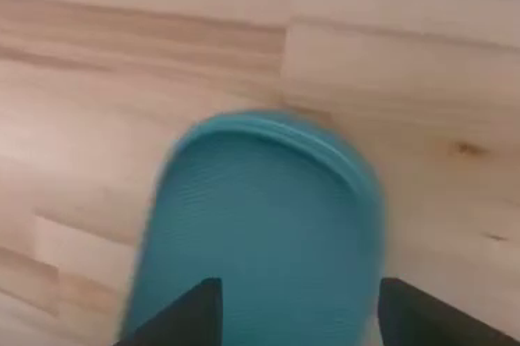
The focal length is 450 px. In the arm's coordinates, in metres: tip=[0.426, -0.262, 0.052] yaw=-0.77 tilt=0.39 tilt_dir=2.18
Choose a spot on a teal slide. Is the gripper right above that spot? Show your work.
Teal slide: at (265, 214)
Spot straight below the gripper: (348, 232)
Error right in the image ≈ -0.029 m
Error up in the image ≈ 0.004 m
Image right, in the arm's axes = (cos(yaw), sin(yaw)) = (cos(-0.77), sin(-0.77)) = (0.718, -0.696)
Image up, in the arm's axes = (-sin(yaw), cos(yaw)) = (0.696, 0.718)
Move = error right × image right + error up × image up = -0.029 × (0.718, -0.696) + 0.004 × (0.696, 0.718) = (-0.018, 0.023) m
Goal = tip + move = (0.426, -0.262) + (-0.018, 0.023) = (0.408, -0.239) m
Length of the move = √((-0.018)² + 0.023²) = 0.029 m
Lined up (within 0.02 m)? 0.029 ≥ 0.02, so no
